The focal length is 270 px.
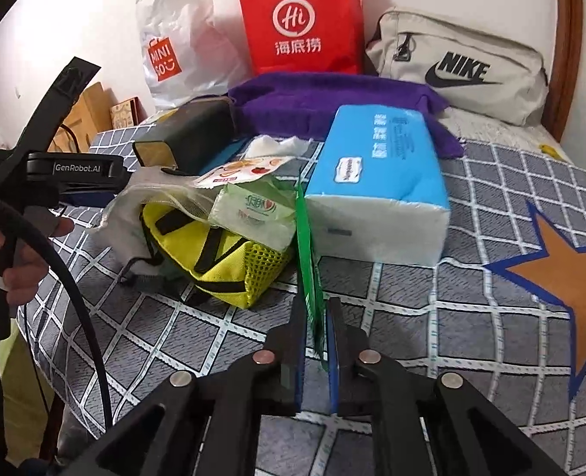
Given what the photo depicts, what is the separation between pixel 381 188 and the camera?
0.475 feet

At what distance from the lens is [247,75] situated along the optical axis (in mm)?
521

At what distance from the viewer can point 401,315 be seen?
0.150 metres

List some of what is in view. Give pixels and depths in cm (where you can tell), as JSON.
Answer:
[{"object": "blue tissue pack", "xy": [380, 185], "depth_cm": 14.6}, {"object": "yellow mesh bag", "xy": [224, 263]}, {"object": "grey waist bag", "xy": [462, 68], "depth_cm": 31.3}, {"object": "white plastic bag", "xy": [181, 43], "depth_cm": 39.3}, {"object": "wet-wipe pack", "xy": [254, 220], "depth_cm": 15.2}, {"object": "green packet", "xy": [309, 254]}]

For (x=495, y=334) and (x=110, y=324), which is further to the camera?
(x=110, y=324)

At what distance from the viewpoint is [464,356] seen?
0.109m

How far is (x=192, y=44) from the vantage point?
39.9 centimetres

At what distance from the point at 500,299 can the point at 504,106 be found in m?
0.399

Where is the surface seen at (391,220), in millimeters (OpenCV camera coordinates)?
(57, -10, 148)

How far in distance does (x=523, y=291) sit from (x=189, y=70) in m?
0.625

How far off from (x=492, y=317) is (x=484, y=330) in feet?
0.043

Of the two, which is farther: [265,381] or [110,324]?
[110,324]

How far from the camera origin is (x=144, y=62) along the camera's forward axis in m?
0.469

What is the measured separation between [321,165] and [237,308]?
0.362ft

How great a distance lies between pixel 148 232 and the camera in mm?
164

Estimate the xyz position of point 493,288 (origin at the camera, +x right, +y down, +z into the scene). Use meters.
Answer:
(0.135, 0.035, 0.142)

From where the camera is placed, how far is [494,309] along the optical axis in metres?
0.125

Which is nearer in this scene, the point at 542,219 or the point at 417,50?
the point at 542,219
